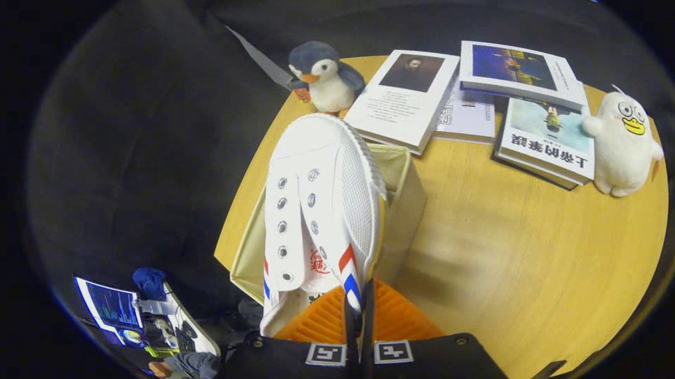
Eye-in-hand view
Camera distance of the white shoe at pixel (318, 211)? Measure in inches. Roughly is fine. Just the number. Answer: 5
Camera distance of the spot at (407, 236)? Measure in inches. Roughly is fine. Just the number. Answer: 13
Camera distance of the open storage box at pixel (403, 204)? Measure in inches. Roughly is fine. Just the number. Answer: 10
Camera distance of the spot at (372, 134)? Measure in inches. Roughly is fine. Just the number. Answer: 16
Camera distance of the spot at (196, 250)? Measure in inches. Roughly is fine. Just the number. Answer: 39
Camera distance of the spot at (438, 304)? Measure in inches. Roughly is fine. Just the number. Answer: 12
